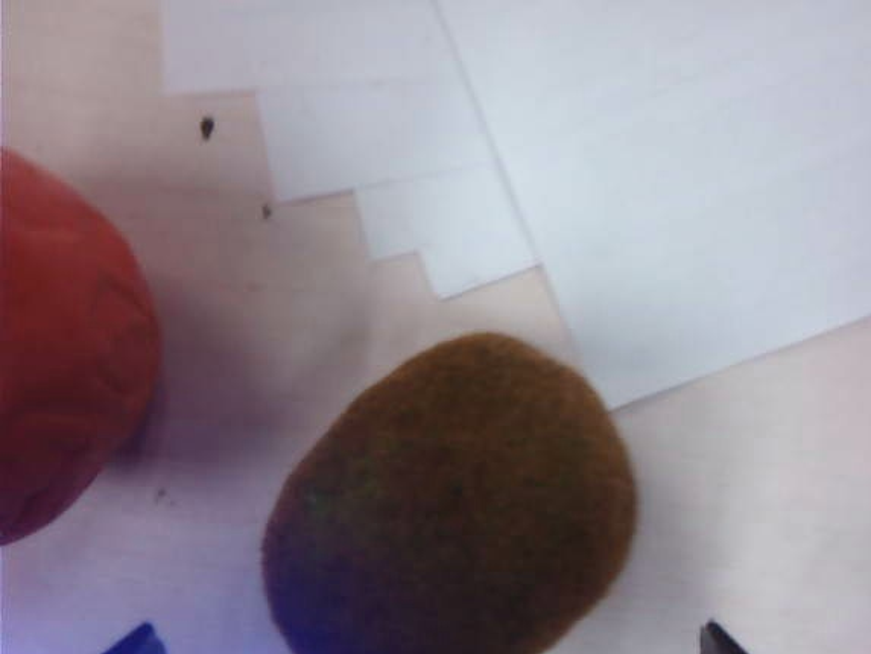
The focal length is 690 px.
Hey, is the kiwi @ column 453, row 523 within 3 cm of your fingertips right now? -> Yes.
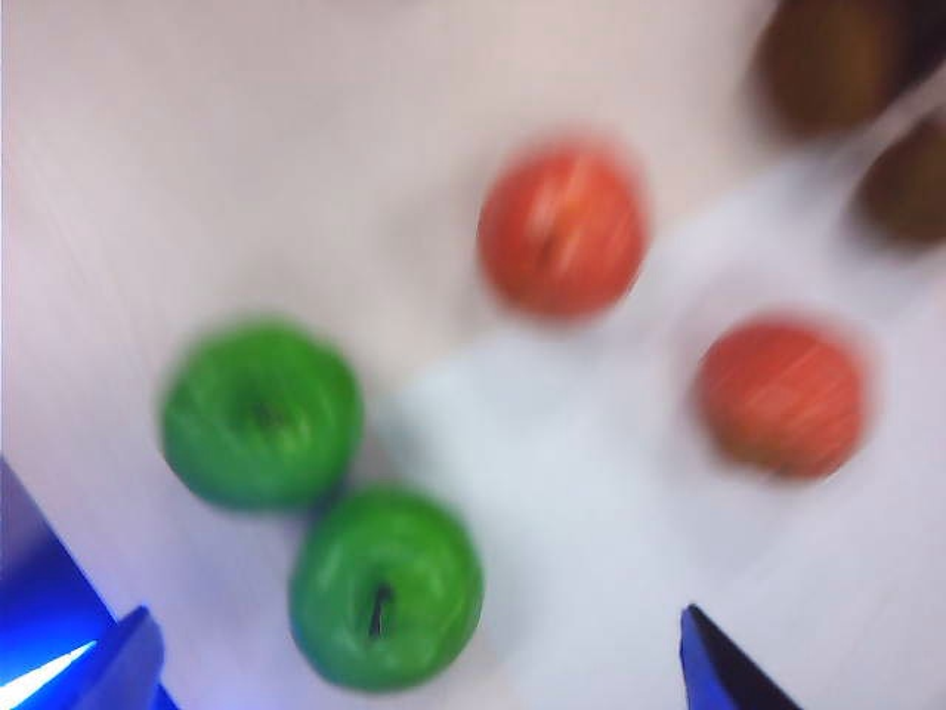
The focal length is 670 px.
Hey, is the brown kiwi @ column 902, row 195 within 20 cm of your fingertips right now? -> No.
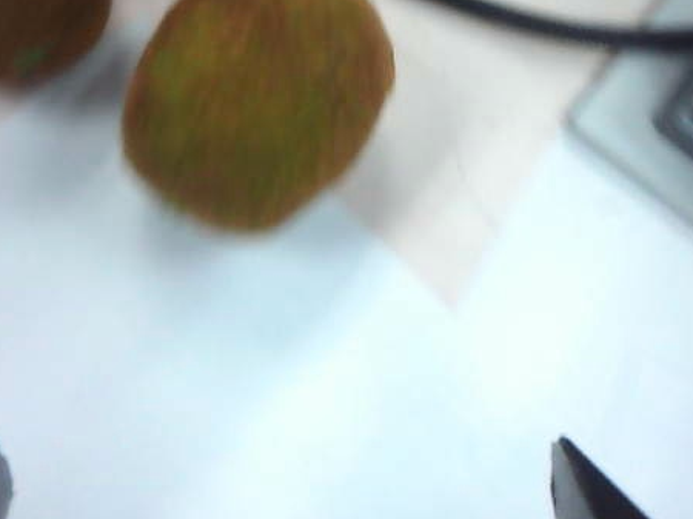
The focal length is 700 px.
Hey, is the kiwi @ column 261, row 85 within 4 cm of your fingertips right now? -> No.
